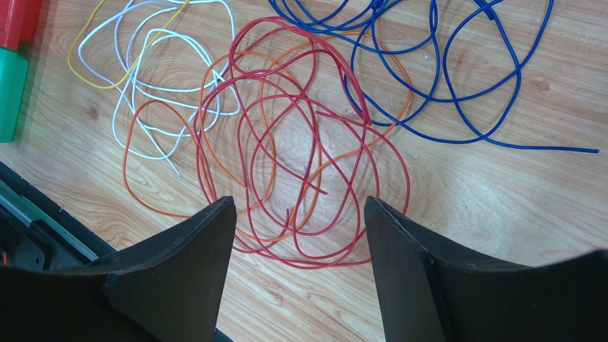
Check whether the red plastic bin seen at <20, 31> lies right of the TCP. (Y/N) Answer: N
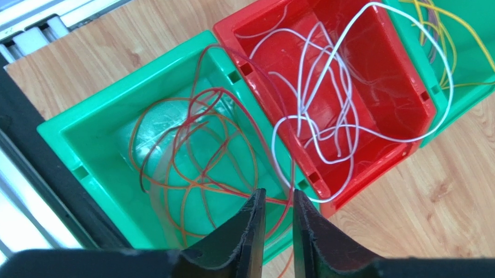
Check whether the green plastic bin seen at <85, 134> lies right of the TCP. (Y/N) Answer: N
